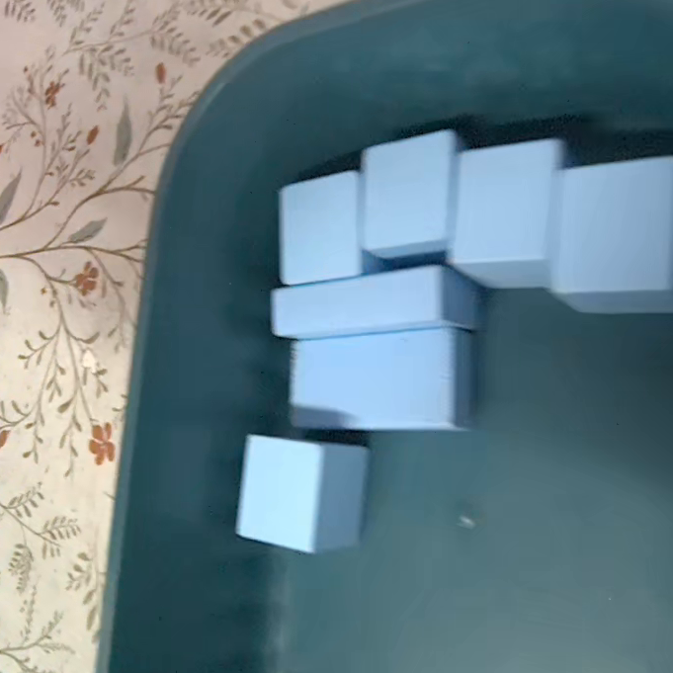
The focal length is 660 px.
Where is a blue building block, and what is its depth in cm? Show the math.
Position in the image: (384, 374)
Edge pixels: (380, 334), (382, 430)
Size in the image = √((382 - 380)² + (430 - 334)²) = 96 px
Actual size ≈ 2.8 cm
Distance = focal length × actual size / size in the image = 660 × 2.8 / 96 = 19.2 cm
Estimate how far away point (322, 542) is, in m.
0.205
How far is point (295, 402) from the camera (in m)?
0.224
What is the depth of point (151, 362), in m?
0.205
